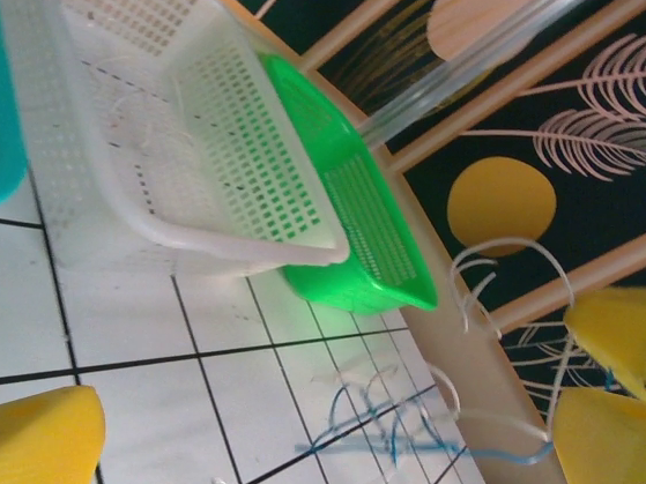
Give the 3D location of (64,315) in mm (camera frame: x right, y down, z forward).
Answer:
(-159, 45, 277)

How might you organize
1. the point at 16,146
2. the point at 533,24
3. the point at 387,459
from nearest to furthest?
the point at 16,146 < the point at 387,459 < the point at 533,24

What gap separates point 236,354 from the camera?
1.270ft

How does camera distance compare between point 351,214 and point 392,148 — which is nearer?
point 351,214

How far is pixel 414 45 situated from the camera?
2.509 ft

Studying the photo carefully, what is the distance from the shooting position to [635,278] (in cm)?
68.9

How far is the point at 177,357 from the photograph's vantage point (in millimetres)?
333

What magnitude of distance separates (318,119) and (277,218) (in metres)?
0.342

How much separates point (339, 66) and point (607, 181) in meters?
0.465

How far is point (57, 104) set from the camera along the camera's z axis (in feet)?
0.870

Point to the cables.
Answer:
(403, 444)

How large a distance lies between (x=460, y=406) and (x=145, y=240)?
27.31 inches

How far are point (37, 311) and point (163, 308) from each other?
94 mm

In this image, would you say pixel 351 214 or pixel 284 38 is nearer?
pixel 284 38

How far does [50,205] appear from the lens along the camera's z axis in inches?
11.20

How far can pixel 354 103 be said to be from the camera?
838 millimetres

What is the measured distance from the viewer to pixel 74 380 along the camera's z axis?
10.31 inches

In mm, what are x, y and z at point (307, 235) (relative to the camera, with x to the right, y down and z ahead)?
(-14, -7, 441)
